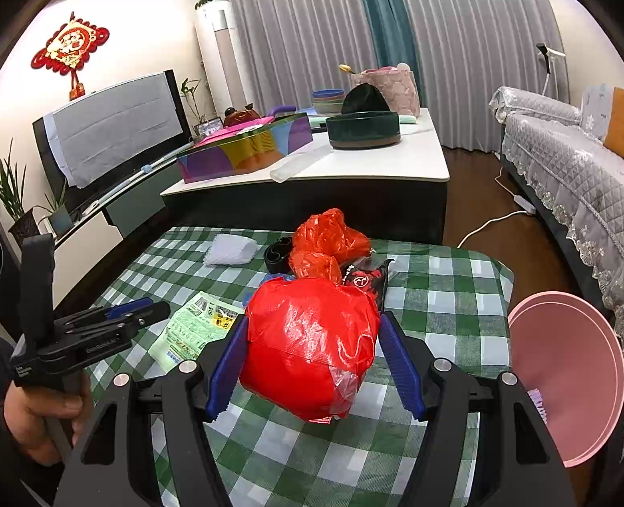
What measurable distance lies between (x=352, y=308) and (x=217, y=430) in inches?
7.03

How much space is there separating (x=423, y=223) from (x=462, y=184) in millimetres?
1138

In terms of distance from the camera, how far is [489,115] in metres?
1.342

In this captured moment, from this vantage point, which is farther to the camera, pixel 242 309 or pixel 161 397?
pixel 242 309

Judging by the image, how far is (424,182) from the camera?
0.863 feet

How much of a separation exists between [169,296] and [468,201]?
1.209 meters

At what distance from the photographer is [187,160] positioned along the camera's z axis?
1.470 ft

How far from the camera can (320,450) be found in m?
0.145

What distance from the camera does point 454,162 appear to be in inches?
57.03

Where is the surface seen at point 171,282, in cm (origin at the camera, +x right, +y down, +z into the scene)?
(-23.7, 4.8, 36.6)

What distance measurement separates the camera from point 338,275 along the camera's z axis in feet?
0.832

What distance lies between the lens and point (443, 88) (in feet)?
4.637

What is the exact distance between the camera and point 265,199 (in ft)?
1.246

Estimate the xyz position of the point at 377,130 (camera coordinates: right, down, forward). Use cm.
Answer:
(11.3, -21.4, 37.7)

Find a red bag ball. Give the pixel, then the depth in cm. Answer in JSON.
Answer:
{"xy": [311, 348], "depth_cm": 9.8}

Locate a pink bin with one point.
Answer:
[566, 356]

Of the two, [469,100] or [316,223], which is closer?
[316,223]

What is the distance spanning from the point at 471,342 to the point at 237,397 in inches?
8.94

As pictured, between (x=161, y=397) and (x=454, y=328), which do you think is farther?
(x=454, y=328)
